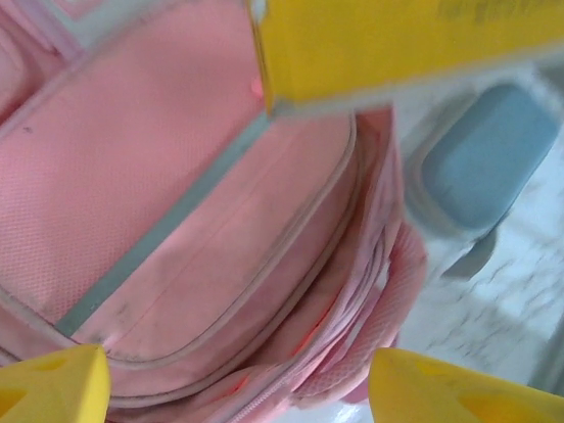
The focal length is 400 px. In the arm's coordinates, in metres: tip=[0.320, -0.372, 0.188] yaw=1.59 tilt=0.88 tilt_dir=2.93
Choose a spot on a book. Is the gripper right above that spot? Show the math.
Book: pixel (401, 42)
Spot straight below the gripper: (178, 373)
Error right in the picture ≈ 0.044 m
Error up in the picture ≈ 0.092 m
Picture right, in the arm's axes = (cos(yaw), sin(yaw)) = (cos(1.59), sin(1.59)) = (-0.019, 1.000)
Picture up, in the arm's axes = (-sin(yaw), cos(yaw)) = (-1.000, -0.019)
Move = error right · picture right + error up · picture up = 0.044 · (-0.019, 1.000) + 0.092 · (-1.000, -0.019) = (-0.093, 0.042) m
Goal = tip + move = (0.320, -0.372) + (-0.093, 0.042) = (0.227, -0.330) m
Distance to move = √((-0.093)² + 0.042²) = 0.102 m
Lined up (within 0.02 m)? 0.102 ≥ 0.02, so no
